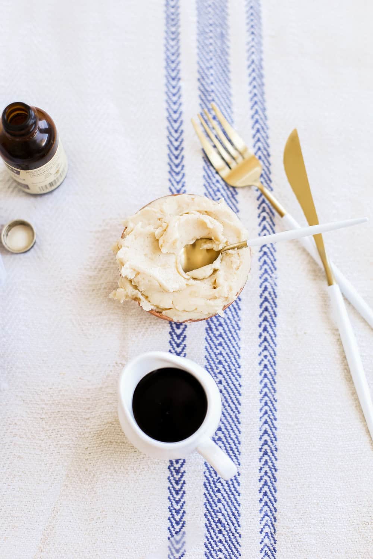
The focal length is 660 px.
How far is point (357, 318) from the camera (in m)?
0.488
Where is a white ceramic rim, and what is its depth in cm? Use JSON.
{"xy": [205, 384], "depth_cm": 40.9}
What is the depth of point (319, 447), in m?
0.470
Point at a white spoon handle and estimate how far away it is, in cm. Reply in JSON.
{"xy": [303, 232], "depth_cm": 39.7}
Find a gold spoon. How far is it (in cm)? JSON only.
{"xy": [208, 256], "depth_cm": 45.1}
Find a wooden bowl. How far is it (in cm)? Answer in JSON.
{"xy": [163, 316], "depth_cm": 44.2}
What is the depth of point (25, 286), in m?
0.472
